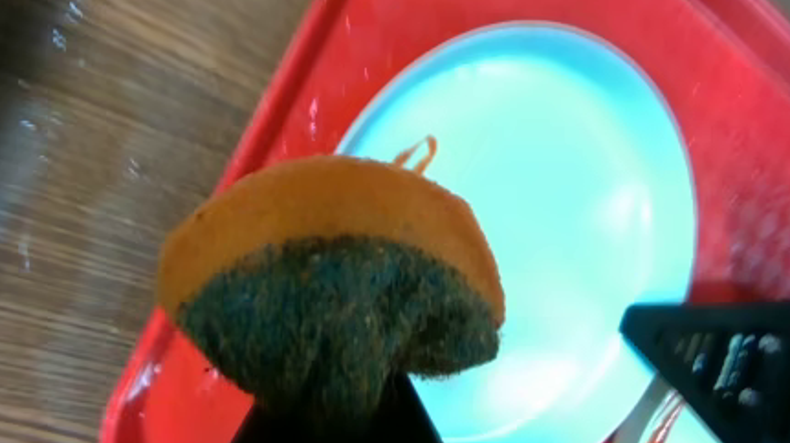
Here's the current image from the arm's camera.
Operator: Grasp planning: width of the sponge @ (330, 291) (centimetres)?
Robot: Something like 4 centimetres.
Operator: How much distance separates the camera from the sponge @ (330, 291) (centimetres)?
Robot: The sponge @ (330, 291) sits about 7 centimetres away.
